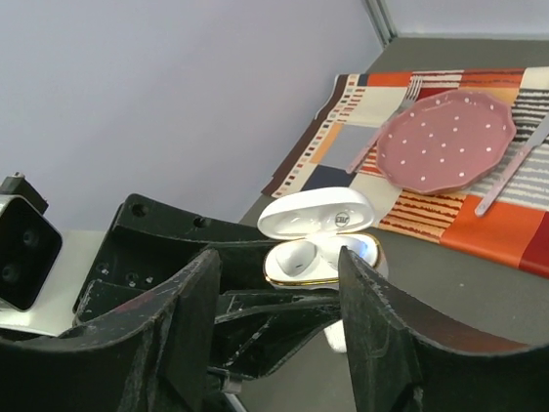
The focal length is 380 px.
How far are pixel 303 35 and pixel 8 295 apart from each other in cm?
70.0

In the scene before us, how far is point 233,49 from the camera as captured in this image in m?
0.670

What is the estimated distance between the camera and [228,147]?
2.378 ft

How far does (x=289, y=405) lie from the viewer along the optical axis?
1.535 ft

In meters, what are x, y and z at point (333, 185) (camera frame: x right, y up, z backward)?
(0.100, 0.035, -0.644)

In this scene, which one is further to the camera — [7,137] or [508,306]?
[7,137]

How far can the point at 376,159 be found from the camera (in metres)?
0.593

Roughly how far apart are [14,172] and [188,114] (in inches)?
10.61

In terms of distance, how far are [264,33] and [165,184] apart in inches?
12.73

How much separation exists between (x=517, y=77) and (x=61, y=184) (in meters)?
0.703

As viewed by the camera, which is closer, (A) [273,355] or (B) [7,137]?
(A) [273,355]

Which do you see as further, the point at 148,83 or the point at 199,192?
the point at 199,192

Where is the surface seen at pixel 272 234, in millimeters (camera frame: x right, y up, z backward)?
(-1, -13, -179)

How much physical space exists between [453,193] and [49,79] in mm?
576

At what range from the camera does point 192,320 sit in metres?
0.099

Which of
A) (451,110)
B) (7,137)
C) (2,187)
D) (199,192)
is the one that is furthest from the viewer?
(199,192)

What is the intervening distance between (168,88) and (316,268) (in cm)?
54.7

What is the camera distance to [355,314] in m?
0.109

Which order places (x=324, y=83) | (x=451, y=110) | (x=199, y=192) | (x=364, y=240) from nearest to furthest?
(x=364, y=240) < (x=451, y=110) < (x=199, y=192) < (x=324, y=83)

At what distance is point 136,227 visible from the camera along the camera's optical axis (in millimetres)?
195

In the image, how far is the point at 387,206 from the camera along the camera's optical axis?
555 mm

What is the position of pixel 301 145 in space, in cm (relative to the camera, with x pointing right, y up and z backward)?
(5.4, 11.9, -75.9)

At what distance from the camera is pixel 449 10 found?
694 mm
